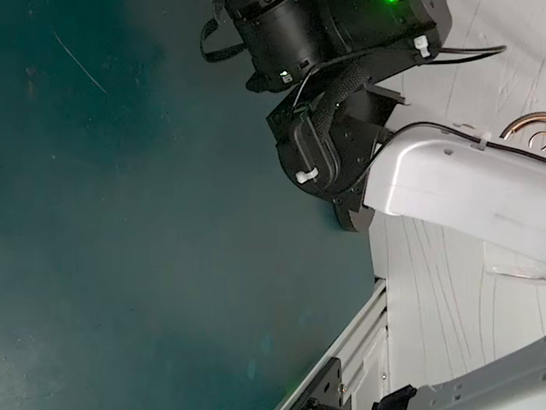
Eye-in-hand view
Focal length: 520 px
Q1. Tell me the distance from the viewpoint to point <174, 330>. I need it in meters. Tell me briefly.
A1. The camera is separated from point <174, 330> by 0.393 meters.

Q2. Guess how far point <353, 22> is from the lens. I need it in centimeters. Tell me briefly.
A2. The range from the camera to point <353, 22> is 27.7 centimeters.

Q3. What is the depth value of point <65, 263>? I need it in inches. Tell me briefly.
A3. Seen from the camera, point <65, 263> lies at a depth of 12.0 inches.

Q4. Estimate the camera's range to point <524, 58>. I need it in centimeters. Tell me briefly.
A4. From the lens, point <524, 58> is about 66.6 centimeters away.

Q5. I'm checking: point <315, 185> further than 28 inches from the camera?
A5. No

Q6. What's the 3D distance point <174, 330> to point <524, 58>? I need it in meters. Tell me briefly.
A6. The actual distance between point <174, 330> and point <524, 58> is close to 0.555 meters.

